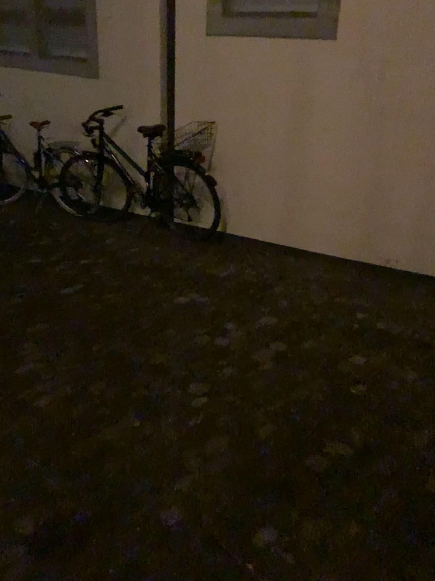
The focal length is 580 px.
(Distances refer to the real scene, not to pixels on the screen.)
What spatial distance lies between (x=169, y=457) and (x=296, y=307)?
1520 mm

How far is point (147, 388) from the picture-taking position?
105 inches

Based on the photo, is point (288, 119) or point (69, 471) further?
point (288, 119)

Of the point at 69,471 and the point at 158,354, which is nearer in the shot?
the point at 69,471

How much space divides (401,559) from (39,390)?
164 centimetres

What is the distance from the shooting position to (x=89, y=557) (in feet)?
5.75

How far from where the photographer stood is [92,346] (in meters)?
3.04

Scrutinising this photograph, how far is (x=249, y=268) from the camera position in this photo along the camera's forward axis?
13.5ft

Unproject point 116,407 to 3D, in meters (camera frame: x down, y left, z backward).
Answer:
(0.50, 0.43, -2.51)

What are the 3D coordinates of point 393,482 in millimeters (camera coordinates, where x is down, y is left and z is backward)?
(657, -605, -2050)

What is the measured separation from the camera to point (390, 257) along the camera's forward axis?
3835 millimetres

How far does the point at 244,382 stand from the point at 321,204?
1.79m

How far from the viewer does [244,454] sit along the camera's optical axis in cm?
219

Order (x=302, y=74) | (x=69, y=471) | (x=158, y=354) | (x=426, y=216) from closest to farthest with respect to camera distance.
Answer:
1. (x=69, y=471)
2. (x=158, y=354)
3. (x=426, y=216)
4. (x=302, y=74)

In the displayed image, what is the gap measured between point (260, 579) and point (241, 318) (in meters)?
1.80

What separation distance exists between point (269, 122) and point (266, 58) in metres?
0.43

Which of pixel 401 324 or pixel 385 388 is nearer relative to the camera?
pixel 385 388

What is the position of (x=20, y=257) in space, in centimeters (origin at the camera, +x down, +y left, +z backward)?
(-25, 151, -444)

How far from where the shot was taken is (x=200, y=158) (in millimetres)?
4631

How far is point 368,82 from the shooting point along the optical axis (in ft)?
11.6

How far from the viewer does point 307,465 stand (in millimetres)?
2135

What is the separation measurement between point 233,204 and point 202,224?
284mm

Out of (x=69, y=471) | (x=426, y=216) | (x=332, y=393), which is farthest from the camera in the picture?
(x=426, y=216)
